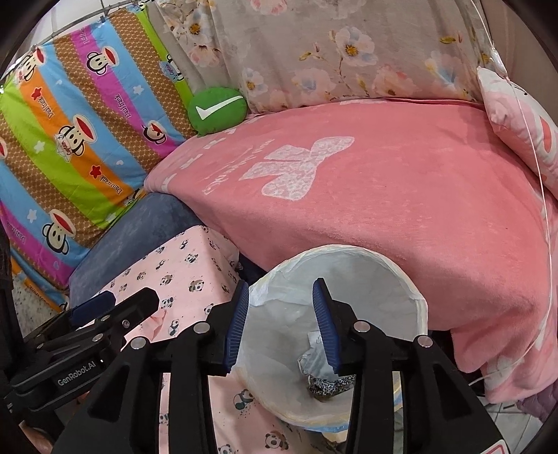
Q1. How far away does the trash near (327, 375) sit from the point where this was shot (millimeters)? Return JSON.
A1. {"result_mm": 331}

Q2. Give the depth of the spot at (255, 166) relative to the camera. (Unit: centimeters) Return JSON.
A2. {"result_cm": 54.8}

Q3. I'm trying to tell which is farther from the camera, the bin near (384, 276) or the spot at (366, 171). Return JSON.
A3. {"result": "spot at (366, 171)"}

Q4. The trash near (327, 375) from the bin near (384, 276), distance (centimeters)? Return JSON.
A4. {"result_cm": 21.7}

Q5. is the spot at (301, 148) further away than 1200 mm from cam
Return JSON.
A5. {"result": false}

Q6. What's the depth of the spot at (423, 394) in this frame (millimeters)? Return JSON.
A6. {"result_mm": 44}

